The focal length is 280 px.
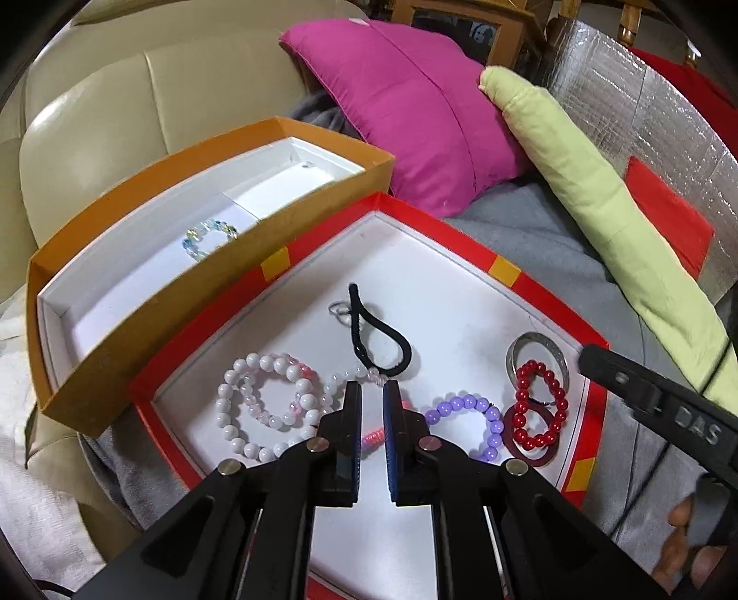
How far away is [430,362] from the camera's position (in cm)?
18.8

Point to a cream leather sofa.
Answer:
(115, 115)

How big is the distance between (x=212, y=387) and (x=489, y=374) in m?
0.19

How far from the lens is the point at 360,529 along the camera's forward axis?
4.85 inches

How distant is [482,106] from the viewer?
29.1cm

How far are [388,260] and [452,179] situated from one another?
14.7 cm

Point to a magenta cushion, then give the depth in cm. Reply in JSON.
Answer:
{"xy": [415, 115], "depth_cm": 26.6}

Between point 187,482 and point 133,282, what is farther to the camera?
point 133,282

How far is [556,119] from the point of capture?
9.61 inches

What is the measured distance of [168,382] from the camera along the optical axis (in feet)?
0.50

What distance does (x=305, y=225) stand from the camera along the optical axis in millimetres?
209

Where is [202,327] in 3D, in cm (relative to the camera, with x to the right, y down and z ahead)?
(-11.0, 0.7, 16.5)

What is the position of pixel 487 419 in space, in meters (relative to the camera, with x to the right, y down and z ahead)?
(0.078, 0.067, 0.165)

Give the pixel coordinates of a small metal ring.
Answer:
(340, 311)

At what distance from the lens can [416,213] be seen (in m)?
0.24

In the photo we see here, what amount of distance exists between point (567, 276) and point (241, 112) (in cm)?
48.9

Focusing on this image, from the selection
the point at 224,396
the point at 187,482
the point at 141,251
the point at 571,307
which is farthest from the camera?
the point at 571,307

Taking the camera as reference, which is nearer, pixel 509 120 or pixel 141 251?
pixel 141 251

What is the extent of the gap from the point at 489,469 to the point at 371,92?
1.207ft

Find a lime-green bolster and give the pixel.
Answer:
(599, 194)

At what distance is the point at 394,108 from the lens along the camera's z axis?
263 millimetres

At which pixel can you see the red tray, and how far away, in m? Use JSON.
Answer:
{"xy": [544, 295], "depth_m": 0.212}
